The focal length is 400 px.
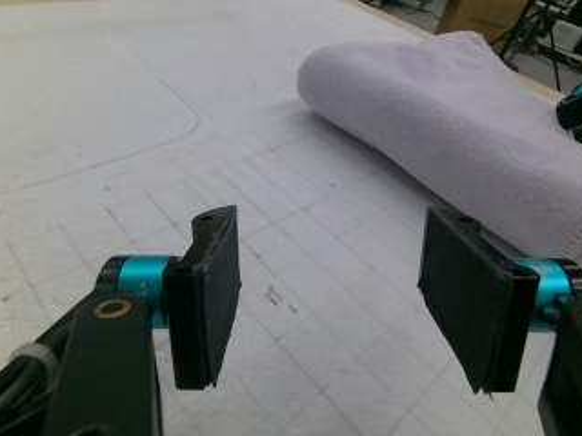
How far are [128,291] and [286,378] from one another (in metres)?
0.08

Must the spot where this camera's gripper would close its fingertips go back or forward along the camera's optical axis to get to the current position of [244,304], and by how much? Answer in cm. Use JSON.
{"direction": "forward", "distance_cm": 4.1}

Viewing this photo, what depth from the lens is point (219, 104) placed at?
26.3cm

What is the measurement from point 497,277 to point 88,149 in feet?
0.66

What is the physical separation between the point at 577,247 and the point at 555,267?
0.12 metres

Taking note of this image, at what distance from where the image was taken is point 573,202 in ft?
0.57

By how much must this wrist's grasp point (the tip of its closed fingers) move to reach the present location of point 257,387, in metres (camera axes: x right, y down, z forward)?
(-0.021, 0.049, 0.018)

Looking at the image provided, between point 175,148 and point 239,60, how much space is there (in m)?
0.13

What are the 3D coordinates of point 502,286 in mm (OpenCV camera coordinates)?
(38, 12, 70)

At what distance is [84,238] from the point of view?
6.42 inches

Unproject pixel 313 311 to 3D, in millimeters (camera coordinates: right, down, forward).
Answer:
(9, 37, 158)

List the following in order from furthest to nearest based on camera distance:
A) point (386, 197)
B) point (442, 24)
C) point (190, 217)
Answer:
point (442, 24) → point (386, 197) → point (190, 217)

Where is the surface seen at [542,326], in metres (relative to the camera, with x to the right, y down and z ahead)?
(0.048, 0.021, 0.074)

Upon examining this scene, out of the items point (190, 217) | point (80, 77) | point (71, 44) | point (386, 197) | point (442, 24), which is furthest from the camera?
point (442, 24)

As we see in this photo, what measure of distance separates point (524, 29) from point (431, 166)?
2880 millimetres

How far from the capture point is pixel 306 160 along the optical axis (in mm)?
233

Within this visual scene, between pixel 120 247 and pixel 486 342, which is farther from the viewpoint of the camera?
pixel 120 247

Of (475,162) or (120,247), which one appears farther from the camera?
(475,162)

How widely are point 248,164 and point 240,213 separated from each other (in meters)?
0.04

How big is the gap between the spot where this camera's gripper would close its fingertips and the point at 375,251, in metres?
0.08

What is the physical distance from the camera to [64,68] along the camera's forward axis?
0.26m

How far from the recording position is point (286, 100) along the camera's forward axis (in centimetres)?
28.3

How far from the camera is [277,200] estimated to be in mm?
202

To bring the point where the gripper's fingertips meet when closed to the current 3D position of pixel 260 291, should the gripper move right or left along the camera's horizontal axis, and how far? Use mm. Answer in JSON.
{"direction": "left", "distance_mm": 22}

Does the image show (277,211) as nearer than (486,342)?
No

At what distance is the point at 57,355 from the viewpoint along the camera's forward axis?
0.211 ft

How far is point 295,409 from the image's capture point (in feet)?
0.42
